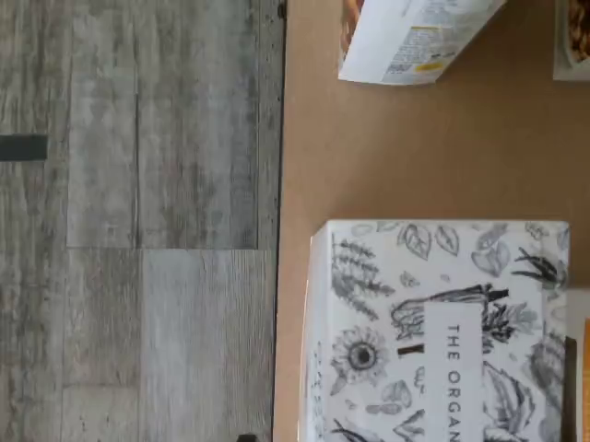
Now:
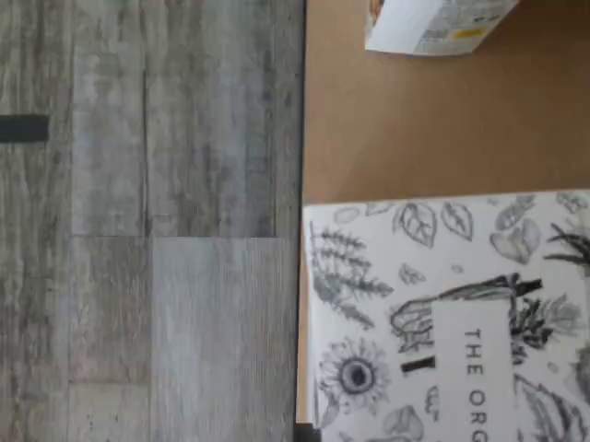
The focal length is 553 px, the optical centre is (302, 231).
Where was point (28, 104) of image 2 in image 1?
[28, 125]
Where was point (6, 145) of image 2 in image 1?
[7, 163]
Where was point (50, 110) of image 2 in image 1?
[48, 130]
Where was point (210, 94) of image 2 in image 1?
[198, 116]
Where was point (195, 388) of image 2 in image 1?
[182, 391]
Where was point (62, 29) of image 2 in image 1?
[60, 55]
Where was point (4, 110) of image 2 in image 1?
[5, 131]
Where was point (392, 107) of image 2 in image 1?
[362, 131]
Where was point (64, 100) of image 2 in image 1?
[61, 121]
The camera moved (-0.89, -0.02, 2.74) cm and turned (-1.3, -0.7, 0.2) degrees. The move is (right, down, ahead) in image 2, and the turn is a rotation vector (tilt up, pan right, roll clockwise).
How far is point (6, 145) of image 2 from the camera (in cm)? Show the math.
Same point in image 1: (7, 163)
Lens distortion: small
With the camera's turn undone = (7, 163) rotated by (1.3, 0.7, -0.2) degrees = (14, 152)
Disparity in x = 14 - 6 = 8 px, too small to triangulate
Depth ~ 37.2 cm
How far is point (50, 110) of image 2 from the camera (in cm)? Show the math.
Same point in image 1: (48, 130)
Lens distortion: small
With the camera's turn undone = (48, 130) rotated by (1.3, 0.7, -0.2) degrees = (55, 118)
Disparity in y = 118 - 110 = 8 px, too small to triangulate
Depth ~ 37.2 cm
